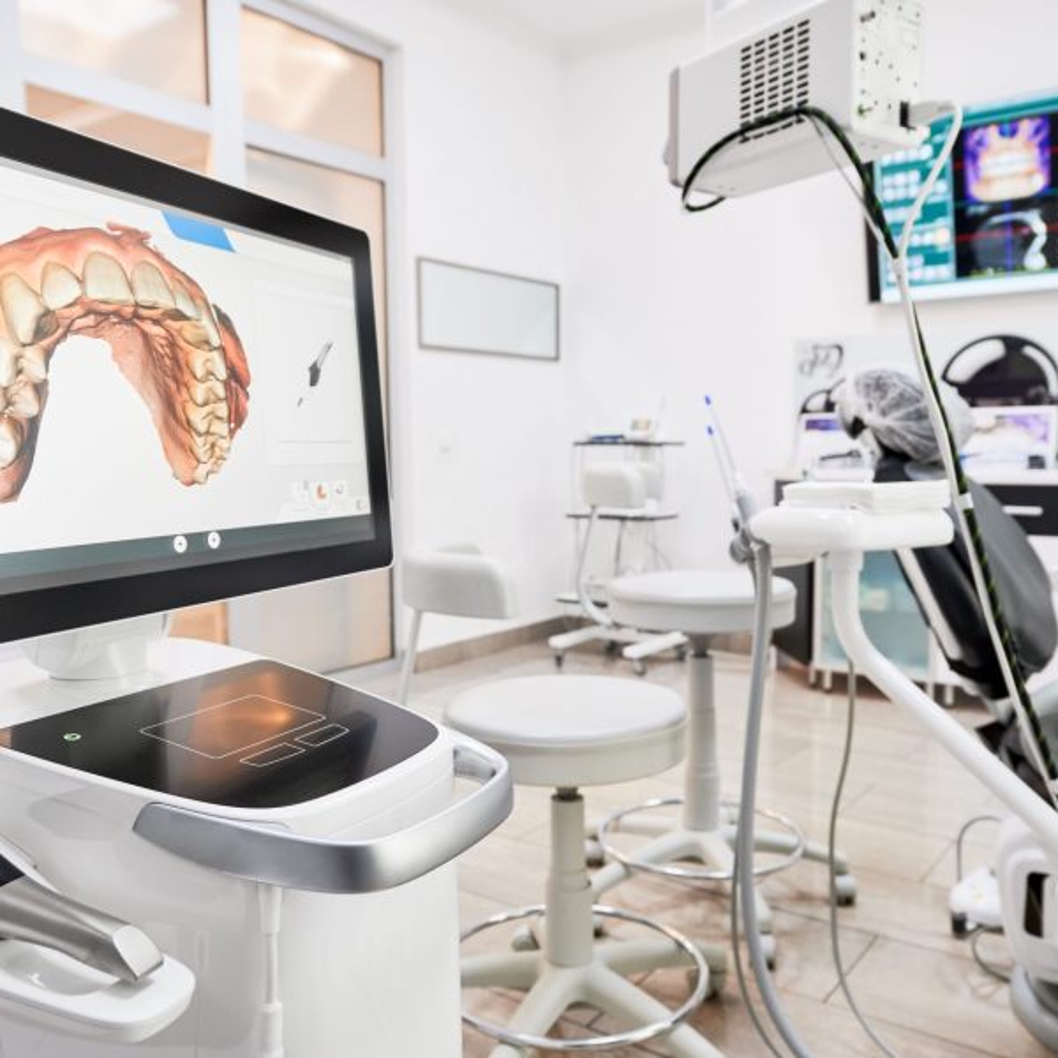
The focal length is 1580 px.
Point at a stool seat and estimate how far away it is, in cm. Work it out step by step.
Position in the image: (575, 727)
Edge pixels: (445, 718), (683, 736)
Apparent size = sqrt((683 - 445)^2 + (736 - 718)^2) = 239 px
Actual size: about 33.4 cm
Distance from the camera = focal length * actual size / apparent size = 1580 * 33.4 / 239 = 220.8 cm
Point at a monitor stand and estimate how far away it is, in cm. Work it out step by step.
Position in the image: (99, 649)
Edge pixels: (32, 662), (163, 637)
Apparent size = sqrt((163 - 32)^2 + (662 - 637)^2) = 133 px
Actual size: about 13.7 cm
Distance from the camera = focal length * actual size / apparent size = 1580 * 13.7 / 133 = 162.8 cm
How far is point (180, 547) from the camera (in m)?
1.601
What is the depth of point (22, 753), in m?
1.462
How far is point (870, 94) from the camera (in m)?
1.792
